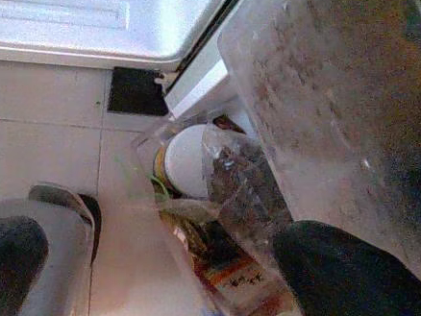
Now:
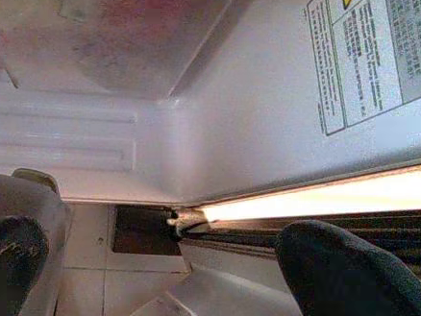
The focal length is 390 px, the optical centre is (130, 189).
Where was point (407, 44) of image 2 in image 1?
out of view
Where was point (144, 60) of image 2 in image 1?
out of view
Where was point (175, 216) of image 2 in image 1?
[161, 76]
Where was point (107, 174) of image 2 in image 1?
[105, 30]
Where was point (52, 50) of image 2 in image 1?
out of view
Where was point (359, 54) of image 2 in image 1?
out of view
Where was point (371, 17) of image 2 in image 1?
out of view
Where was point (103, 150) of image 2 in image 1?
[102, 9]
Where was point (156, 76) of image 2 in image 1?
out of view
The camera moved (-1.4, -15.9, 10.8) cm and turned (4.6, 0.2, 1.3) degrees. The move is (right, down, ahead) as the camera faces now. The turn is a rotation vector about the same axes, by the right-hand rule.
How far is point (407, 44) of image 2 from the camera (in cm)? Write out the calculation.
Same point in image 1: out of view, so can't triangulate
Depth ~ 13.7 cm
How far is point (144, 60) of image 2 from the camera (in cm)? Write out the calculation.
Same point in image 1: out of view, so can't triangulate
Depth ~ 35.5 cm
